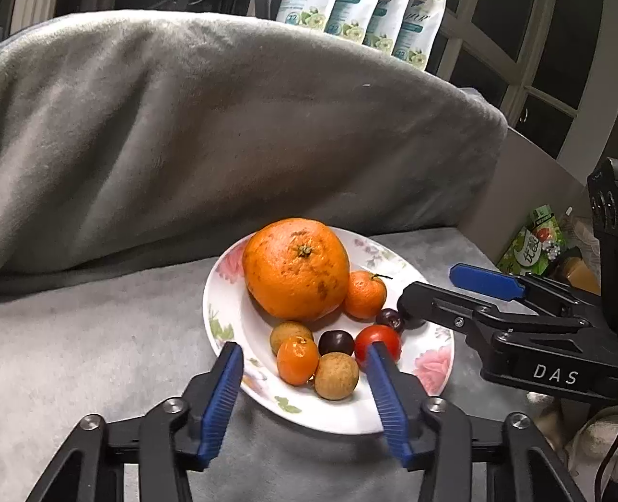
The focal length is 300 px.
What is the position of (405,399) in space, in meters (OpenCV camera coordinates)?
(0.030, 0.044, 0.077)

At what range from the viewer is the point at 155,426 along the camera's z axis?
6.1 cm

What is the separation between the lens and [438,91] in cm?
24.6

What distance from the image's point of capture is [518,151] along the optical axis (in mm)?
392

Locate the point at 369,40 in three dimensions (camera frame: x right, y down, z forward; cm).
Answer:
(9.4, -33.1, 36.9)

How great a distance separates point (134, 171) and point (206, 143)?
0.051m

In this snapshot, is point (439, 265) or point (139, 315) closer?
point (139, 315)

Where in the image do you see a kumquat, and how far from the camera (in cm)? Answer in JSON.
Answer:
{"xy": [297, 359], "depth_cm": 15.5}

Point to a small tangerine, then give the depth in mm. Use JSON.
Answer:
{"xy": [365, 295], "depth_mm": 211}

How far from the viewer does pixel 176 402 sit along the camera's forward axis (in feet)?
0.237

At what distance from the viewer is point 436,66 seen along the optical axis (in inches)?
43.16

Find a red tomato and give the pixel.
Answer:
(378,334)

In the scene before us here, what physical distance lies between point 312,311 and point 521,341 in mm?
124

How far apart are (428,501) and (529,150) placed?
58.2 cm

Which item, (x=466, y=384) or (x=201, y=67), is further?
(x=466, y=384)

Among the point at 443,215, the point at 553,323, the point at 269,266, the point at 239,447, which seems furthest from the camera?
the point at 443,215

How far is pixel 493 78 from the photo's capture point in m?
1.229

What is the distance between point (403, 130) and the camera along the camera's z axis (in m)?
0.260

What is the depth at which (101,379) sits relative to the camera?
137 millimetres

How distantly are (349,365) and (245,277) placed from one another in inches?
3.57

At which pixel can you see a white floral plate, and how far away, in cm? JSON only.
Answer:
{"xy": [211, 299], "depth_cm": 17.7}
